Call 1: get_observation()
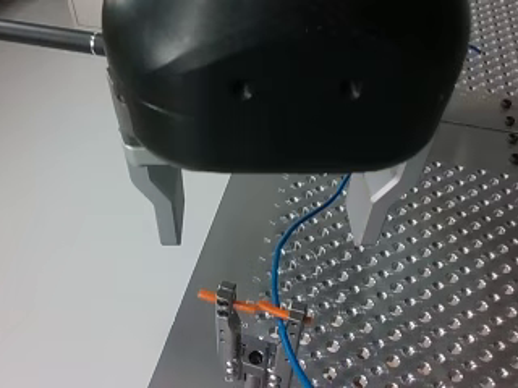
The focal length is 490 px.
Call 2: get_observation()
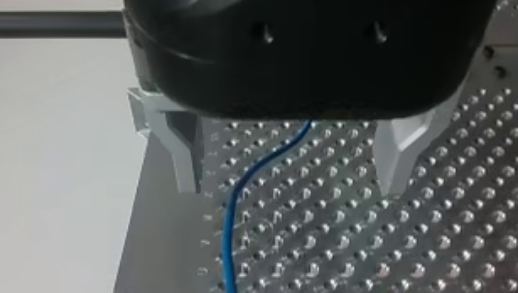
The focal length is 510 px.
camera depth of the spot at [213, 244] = 12.2 inches
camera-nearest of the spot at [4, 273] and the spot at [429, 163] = the spot at [4, 273]
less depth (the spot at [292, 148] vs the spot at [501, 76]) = the spot at [292, 148]
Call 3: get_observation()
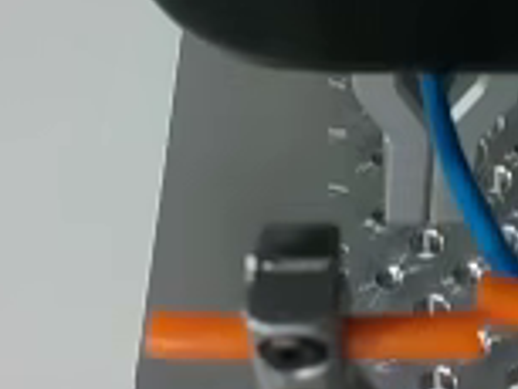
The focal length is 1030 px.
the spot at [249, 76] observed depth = 12.3 inches
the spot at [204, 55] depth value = 12.6 inches
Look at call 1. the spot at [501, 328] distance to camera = 13.9 inches
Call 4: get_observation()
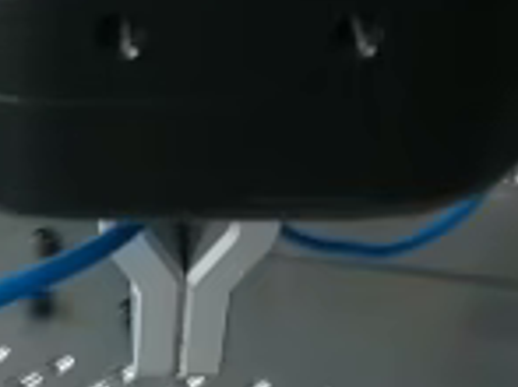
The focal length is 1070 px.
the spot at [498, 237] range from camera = 16.6 inches
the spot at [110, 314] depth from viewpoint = 13.1 inches
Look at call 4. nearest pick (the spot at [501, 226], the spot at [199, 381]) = the spot at [199, 381]
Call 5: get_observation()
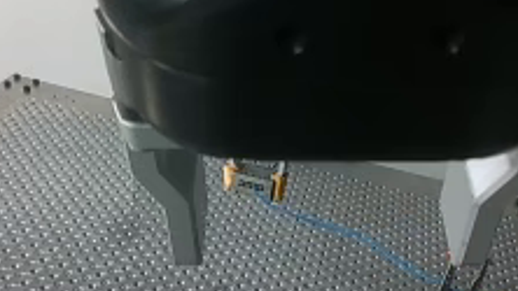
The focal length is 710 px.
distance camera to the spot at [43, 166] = 35.0 inches
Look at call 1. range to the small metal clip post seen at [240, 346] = 7.9 inches
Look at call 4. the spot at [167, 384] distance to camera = 12.3 inches
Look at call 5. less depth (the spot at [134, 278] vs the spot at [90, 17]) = the spot at [134, 278]
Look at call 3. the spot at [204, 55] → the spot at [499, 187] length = 4.0 inches
